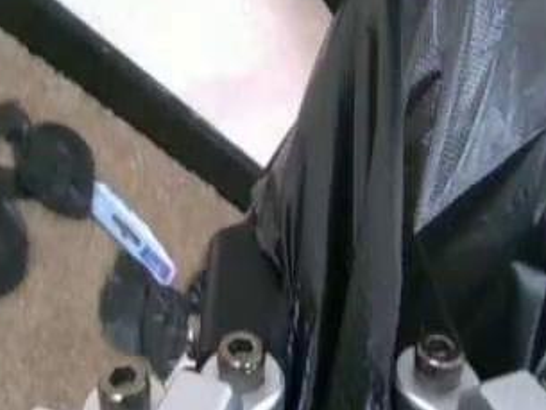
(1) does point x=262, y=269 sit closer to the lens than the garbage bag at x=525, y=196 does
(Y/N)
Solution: Y
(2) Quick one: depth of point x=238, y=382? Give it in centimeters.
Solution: 9.2cm
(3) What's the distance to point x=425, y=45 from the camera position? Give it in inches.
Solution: 5.6in
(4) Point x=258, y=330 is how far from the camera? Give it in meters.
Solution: 0.102m
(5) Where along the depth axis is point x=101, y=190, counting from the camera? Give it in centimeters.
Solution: 49.3cm
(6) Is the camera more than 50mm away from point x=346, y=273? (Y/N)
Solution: Y
